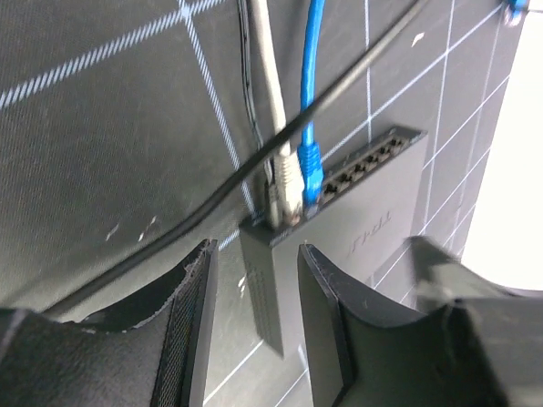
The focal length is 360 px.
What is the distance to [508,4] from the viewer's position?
34.0 centimetres

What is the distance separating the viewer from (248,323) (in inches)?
9.02

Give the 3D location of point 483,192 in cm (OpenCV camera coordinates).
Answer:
(33.6, -1.7, 57.0)

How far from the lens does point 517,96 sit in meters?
0.453

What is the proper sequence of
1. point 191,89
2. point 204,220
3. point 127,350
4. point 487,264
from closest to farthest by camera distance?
point 127,350 < point 191,89 < point 204,220 < point 487,264

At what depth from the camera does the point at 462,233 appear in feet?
1.934

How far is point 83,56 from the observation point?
0.353ft

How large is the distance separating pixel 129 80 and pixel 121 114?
0.012 m

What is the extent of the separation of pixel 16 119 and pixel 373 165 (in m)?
0.186

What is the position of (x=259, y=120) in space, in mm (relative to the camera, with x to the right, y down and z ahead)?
(-6, -39, 170)

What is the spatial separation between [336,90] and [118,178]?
5.05 inches

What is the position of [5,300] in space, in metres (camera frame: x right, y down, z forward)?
(-0.089, 0.033, 0.117)

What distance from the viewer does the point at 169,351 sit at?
72 millimetres

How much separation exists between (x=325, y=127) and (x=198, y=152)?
0.288 feet

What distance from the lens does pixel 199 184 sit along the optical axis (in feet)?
0.521

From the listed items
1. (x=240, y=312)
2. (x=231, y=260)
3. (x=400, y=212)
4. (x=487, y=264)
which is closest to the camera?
(x=231, y=260)

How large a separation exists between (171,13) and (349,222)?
0.489 ft

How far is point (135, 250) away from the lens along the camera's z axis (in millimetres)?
147

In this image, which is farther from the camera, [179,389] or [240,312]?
[240,312]

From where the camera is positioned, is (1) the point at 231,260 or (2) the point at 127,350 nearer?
(2) the point at 127,350

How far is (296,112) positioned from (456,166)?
1.022 feet

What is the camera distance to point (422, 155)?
0.262m

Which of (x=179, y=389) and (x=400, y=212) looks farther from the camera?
(x=400, y=212)
